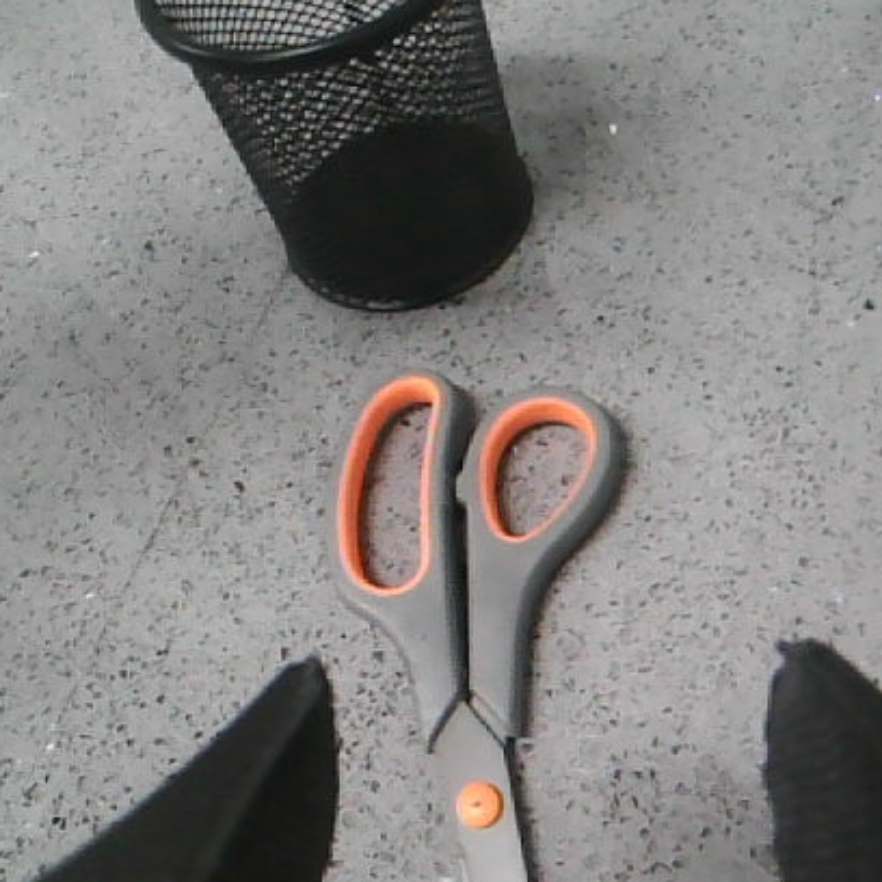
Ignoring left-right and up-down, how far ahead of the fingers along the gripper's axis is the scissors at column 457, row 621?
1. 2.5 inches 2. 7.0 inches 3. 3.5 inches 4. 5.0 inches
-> 4
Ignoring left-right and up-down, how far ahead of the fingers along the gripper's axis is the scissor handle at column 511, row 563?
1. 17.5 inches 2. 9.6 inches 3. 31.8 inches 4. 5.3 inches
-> 4
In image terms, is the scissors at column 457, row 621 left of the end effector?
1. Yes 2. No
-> 1
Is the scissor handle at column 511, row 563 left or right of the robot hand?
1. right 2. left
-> 2
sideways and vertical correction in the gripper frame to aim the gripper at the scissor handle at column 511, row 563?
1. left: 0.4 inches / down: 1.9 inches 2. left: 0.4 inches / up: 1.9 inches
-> 1
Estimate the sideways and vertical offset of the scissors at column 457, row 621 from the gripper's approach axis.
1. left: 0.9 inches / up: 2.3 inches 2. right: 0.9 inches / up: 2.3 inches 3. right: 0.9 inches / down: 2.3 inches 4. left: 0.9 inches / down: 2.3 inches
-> 4
